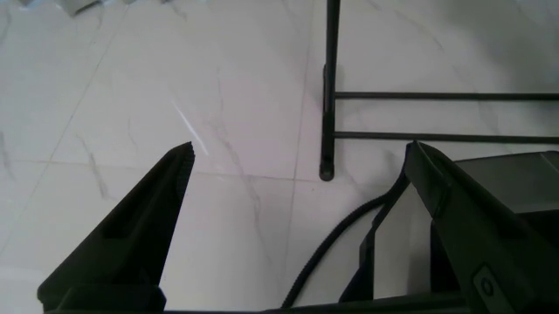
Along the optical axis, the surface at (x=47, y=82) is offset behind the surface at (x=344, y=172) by 0.290 m.
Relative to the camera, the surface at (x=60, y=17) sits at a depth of 1.230 m.
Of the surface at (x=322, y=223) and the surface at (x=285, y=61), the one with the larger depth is the surface at (x=285, y=61).
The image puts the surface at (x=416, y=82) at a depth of 0.889 m.
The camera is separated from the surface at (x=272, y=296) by 0.676 m.
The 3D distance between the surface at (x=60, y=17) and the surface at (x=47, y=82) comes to 0.363 m.
